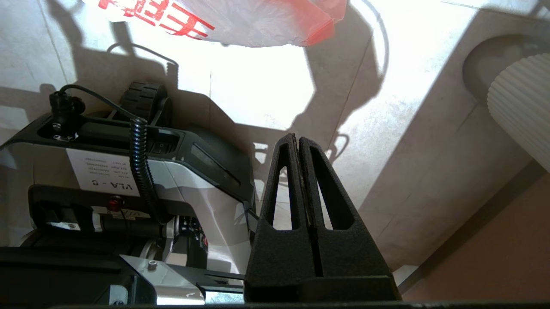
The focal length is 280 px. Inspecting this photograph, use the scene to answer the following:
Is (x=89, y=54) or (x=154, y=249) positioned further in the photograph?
(x=89, y=54)

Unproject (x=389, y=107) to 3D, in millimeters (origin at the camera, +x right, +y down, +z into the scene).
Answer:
(263, -111, 643)

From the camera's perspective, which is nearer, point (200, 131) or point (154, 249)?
point (154, 249)

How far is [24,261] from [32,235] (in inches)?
3.53

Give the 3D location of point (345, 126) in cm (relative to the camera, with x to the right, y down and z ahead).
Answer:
(16.9, -7.0, 68.1)

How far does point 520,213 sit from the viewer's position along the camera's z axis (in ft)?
2.610

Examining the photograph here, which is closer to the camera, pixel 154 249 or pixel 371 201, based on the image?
pixel 154 249

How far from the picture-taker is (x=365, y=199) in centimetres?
86.9

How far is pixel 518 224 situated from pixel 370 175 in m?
0.459

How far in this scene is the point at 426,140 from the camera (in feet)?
2.338

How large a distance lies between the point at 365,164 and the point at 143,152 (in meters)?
0.575

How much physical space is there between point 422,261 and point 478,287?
0.835ft

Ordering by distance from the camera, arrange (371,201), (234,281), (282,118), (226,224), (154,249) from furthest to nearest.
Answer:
1. (371,201)
2. (282,118)
3. (226,224)
4. (154,249)
5. (234,281)

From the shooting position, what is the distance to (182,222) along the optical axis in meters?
0.634

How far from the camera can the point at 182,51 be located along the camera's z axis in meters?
0.553

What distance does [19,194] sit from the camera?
18.22 inches

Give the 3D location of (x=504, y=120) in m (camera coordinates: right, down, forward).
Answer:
(0.405, -0.061, 0.488)

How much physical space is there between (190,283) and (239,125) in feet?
1.377

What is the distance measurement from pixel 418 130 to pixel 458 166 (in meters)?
0.203

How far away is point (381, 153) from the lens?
74.1 centimetres

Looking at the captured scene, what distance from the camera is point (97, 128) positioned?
0.423 metres

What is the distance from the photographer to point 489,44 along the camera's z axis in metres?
0.532

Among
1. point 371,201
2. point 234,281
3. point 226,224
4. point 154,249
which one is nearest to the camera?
point 234,281
